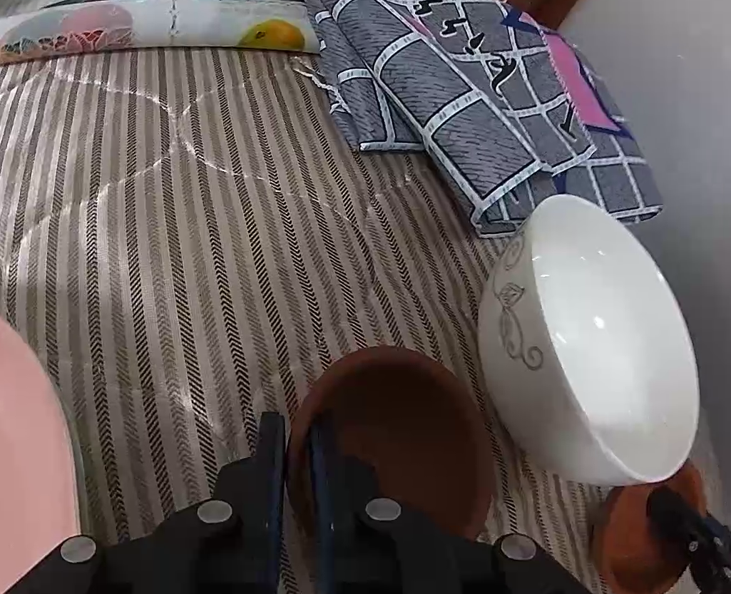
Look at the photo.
(1) Does the point at (501, 397) or the point at (108, 47) sit farther from the camera?
1: the point at (501, 397) 2: the point at (108, 47)
Solution: 2
(2) Tell me how far into the scene the point at (10, 397) sits, measured from the camera.
1: 8.3 centimeters 2: 18.0 centimeters 3: 38.8 centimeters 4: 3.9 centimeters
Solution: 1
(3) So how far is the point at (501, 397) from the point at (235, 391)?
1: 16.7 centimeters 2: 2.9 centimeters 3: 5.1 centimeters 4: 9.3 centimeters
Solution: 4
(4) How far is the point at (468, 449) from where the picture was taken?
1: 13.0 centimeters 2: 24.1 centimeters 3: 3.8 centimeters 4: 7.0 centimeters
Solution: 1
(5) Which of the point at (332, 324) and the point at (519, 366) is at the front, depth-wise?
1: the point at (332, 324) 2: the point at (519, 366)
Solution: 2
(6) distance from the point at (108, 47) to the point at (10, 397)?
1: 19.9 centimeters 2: 11.9 centimeters 3: 33.4 centimeters
Solution: 1
(7) How far does the camera sit from the point at (235, 391)?
1: 27.1 centimeters 2: 13.7 centimeters 3: 7.0 centimeters
Solution: 2
